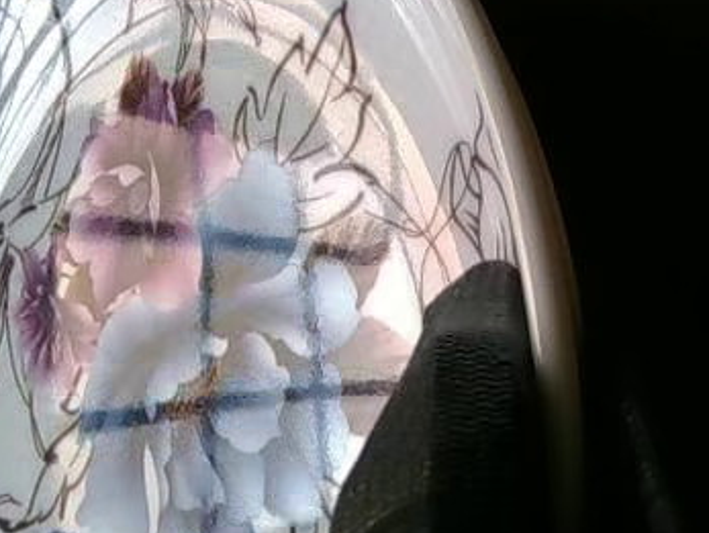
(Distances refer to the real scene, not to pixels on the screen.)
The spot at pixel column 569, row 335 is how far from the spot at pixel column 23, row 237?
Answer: Around 150 mm
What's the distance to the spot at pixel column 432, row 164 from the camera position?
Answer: Around 112 mm
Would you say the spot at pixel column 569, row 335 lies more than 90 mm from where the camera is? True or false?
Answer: False
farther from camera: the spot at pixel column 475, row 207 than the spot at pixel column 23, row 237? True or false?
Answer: False
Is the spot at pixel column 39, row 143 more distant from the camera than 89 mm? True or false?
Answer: True
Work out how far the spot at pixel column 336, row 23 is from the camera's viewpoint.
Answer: Around 125 mm
